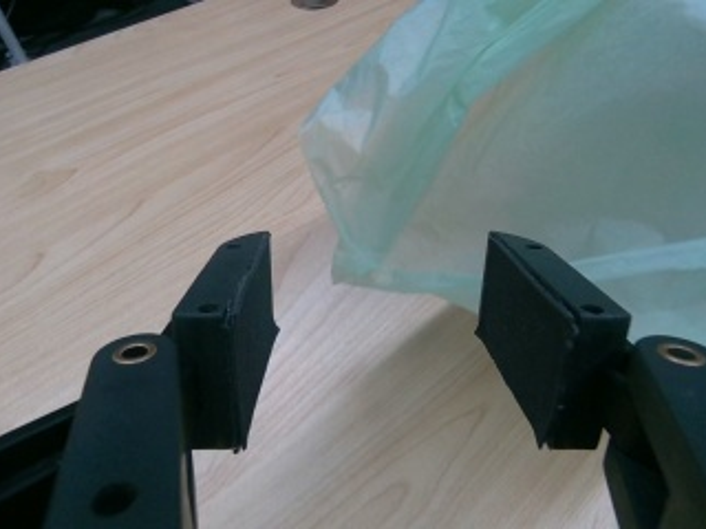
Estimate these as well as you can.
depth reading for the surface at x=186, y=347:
7.8cm
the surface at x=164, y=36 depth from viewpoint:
44.9cm
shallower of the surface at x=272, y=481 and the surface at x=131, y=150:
the surface at x=272, y=481
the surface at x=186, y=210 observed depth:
29.4cm
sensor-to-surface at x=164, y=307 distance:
24.8cm
